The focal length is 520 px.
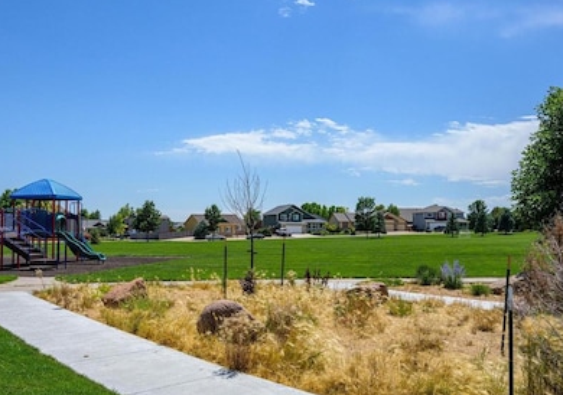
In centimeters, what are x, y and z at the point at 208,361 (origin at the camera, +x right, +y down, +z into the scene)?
(-105, 235, 718)

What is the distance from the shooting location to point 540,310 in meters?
6.98

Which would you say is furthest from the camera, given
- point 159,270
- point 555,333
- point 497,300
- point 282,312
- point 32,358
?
point 159,270

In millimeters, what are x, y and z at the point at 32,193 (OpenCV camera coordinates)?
(-13765, -217, 27216)

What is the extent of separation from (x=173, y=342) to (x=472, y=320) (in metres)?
5.95

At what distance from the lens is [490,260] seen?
31264mm

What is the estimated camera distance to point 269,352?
23.5ft

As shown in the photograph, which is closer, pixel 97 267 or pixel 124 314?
pixel 124 314

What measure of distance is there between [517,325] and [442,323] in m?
1.35

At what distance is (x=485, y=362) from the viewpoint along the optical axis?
680 cm

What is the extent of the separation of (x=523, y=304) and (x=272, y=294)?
5.12 metres

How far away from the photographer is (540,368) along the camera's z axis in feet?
19.0

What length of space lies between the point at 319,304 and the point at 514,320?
3.63 m

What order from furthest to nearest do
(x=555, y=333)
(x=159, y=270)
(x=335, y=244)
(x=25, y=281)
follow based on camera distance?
1. (x=335, y=244)
2. (x=159, y=270)
3. (x=25, y=281)
4. (x=555, y=333)

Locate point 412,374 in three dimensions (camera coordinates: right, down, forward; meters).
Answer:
(1.58, 2.18, 6.44)

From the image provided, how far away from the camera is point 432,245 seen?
1988 inches

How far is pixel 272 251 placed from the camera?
41606 millimetres

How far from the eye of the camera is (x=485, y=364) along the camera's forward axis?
671 centimetres

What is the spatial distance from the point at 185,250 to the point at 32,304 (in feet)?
111

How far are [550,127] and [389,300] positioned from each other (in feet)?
25.3

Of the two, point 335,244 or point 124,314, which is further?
point 335,244

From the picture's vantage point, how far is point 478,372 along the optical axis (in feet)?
20.1

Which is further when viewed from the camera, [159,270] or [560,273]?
[159,270]
